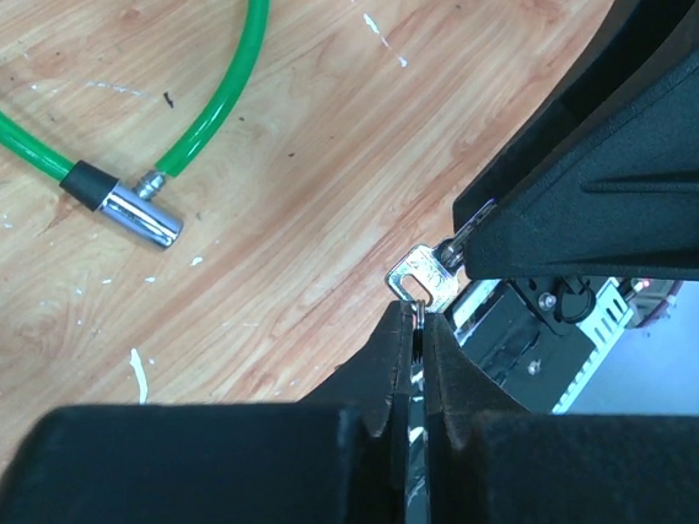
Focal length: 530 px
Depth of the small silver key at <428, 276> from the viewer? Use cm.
About 14.6 centimetres from the camera.
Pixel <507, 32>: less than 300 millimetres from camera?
nope
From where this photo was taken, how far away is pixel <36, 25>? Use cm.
Maybe 29.6 centimetres.
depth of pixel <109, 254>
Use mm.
Pixel <109, 254> sits about 307 millimetres away.
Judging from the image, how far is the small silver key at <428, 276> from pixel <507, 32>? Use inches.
12.5 inches
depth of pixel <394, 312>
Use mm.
Close to 133 millimetres.
